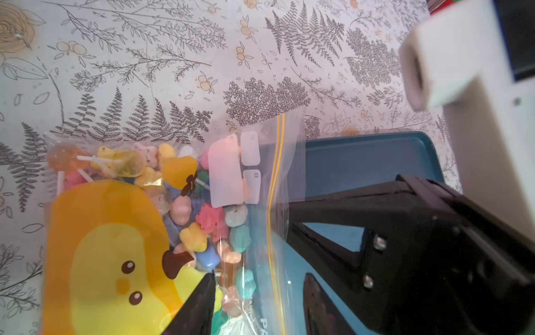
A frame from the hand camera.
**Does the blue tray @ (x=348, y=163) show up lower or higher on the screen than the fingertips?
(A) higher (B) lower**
A

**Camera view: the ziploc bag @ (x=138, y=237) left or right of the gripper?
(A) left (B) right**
A

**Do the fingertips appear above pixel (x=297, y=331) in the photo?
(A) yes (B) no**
A

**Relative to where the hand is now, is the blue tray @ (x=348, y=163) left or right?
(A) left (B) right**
B

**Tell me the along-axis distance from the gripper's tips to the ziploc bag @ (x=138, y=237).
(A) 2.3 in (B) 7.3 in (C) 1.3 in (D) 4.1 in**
C

